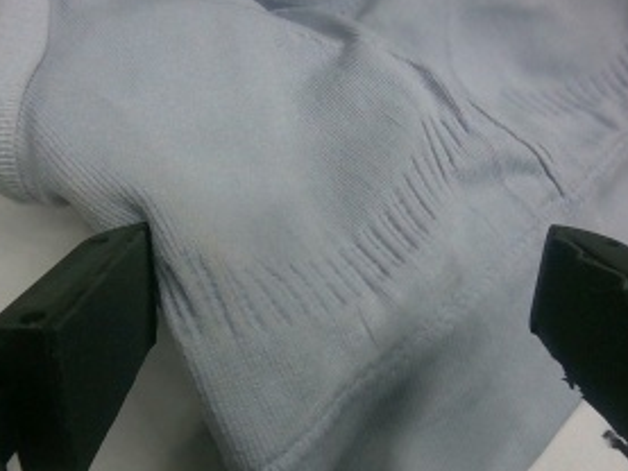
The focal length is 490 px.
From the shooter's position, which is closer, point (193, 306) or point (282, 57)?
point (193, 306)

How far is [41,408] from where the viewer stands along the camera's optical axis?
0.213 feet

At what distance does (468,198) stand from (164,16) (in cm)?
13.0

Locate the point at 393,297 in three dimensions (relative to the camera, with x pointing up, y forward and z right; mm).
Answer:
(-20, 162, 26)

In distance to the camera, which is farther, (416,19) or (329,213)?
(416,19)

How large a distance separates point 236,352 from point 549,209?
0.513ft

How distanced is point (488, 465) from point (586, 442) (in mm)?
41

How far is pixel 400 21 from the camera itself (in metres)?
0.219

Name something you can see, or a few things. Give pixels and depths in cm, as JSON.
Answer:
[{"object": "hem", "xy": [352, 338], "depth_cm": 14.4}]

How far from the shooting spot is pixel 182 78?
0.157m

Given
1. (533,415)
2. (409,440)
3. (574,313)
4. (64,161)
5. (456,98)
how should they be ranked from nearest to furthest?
(574,313), (64,161), (409,440), (533,415), (456,98)

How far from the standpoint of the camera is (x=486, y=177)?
20.6 centimetres

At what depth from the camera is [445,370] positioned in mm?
163

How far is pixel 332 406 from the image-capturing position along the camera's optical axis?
5.12 inches

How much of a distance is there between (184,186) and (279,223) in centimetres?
3.5

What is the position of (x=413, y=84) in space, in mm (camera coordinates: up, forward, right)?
(61, 200, 40)

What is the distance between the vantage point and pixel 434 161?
190mm

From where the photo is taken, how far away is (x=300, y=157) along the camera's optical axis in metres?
0.169
